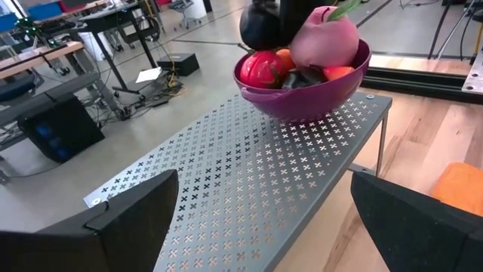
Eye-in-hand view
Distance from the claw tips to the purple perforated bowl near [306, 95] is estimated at 14 cm.
